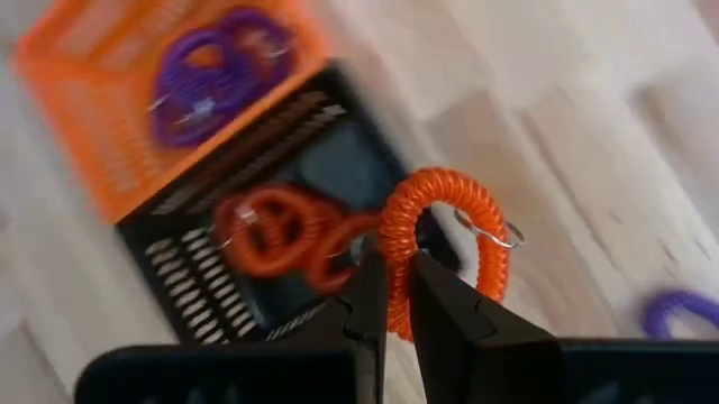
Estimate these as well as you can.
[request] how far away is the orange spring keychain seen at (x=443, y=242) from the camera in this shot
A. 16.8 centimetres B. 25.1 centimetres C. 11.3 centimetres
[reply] A. 16.8 centimetres
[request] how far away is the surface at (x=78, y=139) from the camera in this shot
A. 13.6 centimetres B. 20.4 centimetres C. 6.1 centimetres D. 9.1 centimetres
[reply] B. 20.4 centimetres
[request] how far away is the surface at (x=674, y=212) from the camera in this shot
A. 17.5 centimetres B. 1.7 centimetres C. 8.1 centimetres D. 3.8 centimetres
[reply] A. 17.5 centimetres
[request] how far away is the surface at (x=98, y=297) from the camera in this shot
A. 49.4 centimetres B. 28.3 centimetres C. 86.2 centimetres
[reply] B. 28.3 centimetres
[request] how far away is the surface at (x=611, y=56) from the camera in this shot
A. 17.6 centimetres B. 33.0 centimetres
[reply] A. 17.6 centimetres
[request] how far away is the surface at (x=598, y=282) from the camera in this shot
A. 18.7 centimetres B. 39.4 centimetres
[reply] A. 18.7 centimetres
